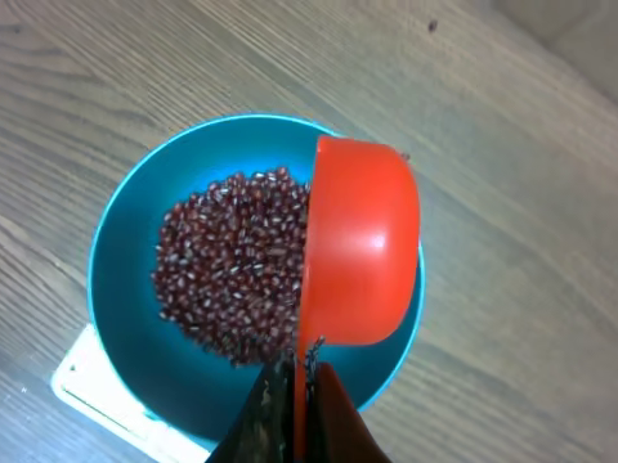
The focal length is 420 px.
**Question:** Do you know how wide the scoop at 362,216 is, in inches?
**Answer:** Probably around 1.1 in.

